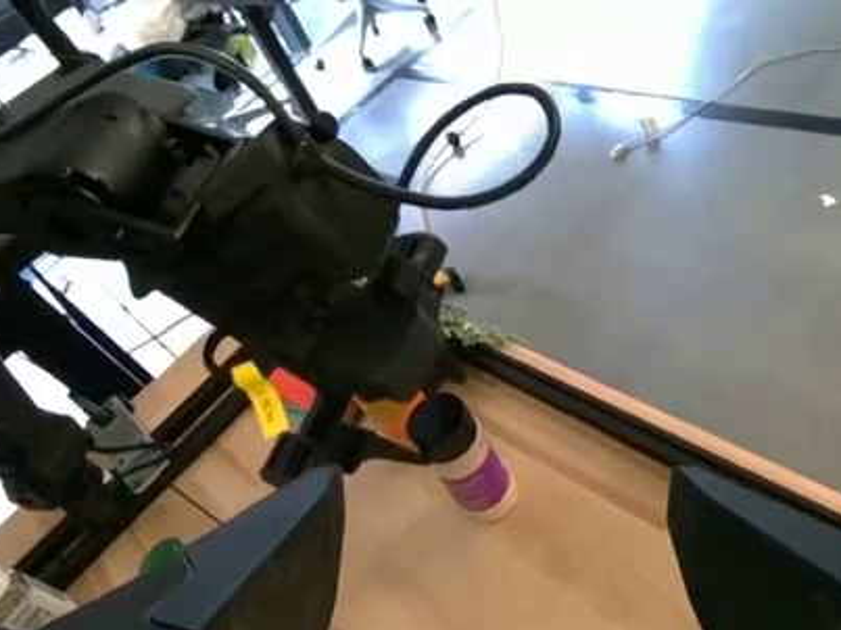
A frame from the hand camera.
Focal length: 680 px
**Question:** How far does the black-capped purple jar at 472,464 sit from the gripper fingertips in centimeters?
**Answer:** About 38.7 centimetres

